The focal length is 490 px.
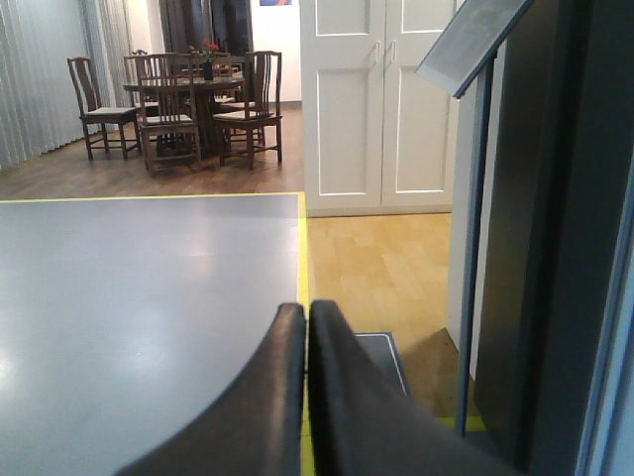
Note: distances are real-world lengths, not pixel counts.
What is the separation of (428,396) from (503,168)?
0.834 metres

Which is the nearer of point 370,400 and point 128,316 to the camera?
point 370,400

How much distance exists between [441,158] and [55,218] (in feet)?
8.472

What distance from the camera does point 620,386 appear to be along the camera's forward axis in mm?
356

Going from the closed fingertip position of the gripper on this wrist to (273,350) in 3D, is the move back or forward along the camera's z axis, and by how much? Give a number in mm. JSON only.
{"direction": "back", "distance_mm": 28}

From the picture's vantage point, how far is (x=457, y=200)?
1721 mm

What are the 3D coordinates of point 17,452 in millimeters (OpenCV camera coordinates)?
(-799, 660, 1366)

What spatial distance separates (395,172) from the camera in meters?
3.155

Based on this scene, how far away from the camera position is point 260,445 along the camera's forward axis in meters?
0.063

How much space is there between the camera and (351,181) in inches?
125.98

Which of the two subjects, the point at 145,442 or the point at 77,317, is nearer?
the point at 145,442

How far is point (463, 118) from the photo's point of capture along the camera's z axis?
164.2cm

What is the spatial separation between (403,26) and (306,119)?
0.771 metres

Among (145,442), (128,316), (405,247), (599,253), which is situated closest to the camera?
(599,253)

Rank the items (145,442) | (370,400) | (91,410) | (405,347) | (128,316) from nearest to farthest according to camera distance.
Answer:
1. (370,400)
2. (145,442)
3. (91,410)
4. (405,347)
5. (128,316)

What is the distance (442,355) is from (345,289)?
23.66 inches

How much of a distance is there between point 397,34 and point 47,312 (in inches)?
91.33

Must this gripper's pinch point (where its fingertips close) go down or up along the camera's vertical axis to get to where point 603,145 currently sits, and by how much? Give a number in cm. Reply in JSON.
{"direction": "up", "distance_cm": 7.5}

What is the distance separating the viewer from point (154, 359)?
1.759m

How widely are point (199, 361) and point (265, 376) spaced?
175.9 centimetres

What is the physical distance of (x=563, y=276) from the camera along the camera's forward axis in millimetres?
357

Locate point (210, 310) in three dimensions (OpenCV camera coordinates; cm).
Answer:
(-39.9, 40.3, 206.7)

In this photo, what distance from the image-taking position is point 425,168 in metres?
3.140

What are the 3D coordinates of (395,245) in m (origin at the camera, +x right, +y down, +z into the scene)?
(0.497, 0.168, 2.702)

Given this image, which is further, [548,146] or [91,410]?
[91,410]

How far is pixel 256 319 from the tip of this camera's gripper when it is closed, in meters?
1.920

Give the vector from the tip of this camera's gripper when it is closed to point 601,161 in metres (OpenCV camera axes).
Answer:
(0.193, -0.065, 0.203)
